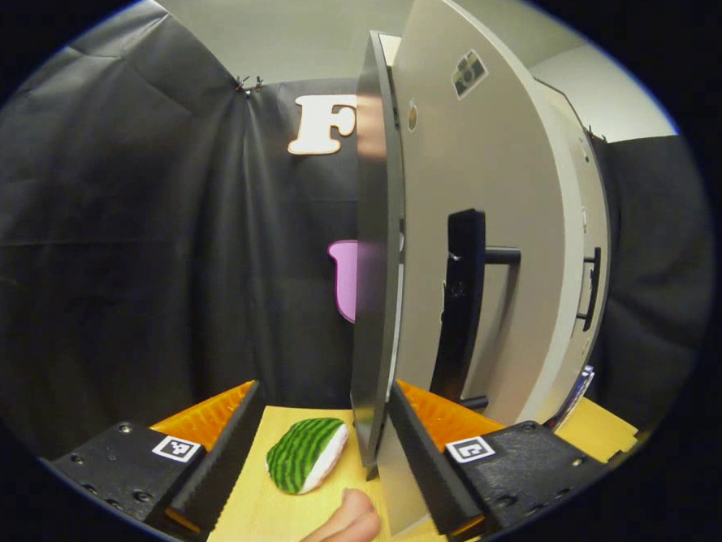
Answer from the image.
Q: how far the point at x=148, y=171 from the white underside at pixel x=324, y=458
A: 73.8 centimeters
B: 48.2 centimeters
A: A
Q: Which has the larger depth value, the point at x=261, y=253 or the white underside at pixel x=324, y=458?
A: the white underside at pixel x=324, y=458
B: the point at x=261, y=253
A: B
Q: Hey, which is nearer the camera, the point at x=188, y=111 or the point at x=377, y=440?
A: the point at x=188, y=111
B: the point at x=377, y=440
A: B
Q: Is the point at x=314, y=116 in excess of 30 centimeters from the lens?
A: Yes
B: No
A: A
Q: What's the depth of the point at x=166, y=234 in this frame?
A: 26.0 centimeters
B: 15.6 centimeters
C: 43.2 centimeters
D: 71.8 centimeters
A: C
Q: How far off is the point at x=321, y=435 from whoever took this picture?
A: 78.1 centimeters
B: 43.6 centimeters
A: B
